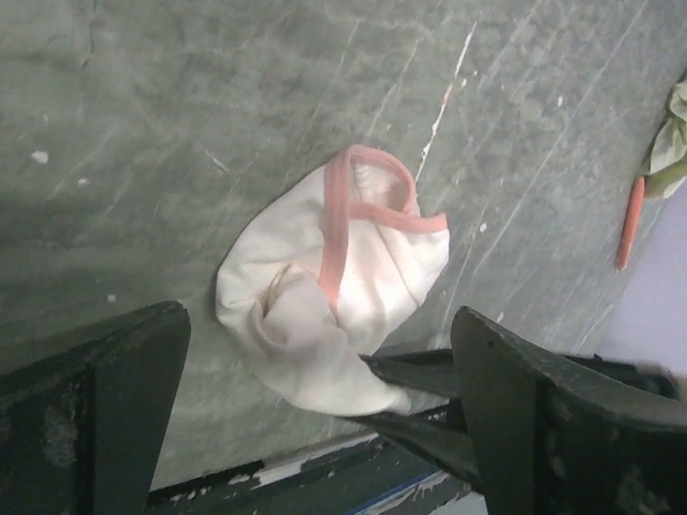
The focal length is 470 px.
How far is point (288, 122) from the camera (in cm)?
15.5
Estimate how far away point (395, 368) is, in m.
0.199
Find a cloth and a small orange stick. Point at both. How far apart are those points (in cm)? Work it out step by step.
Cloth: at (335, 262), depth ≈ 17.8 cm
Small orange stick: at (636, 203), depth ≈ 48.8 cm
Offset across the image ≈ 32.5 cm
Depth offset = 48.8 - 17.8 = 31.0 cm
Distance = sqrt(offset across the image^2 + depth offset^2) = sqrt(32.5^2 + 31.0^2) = 44.9 cm
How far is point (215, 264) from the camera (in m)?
0.157
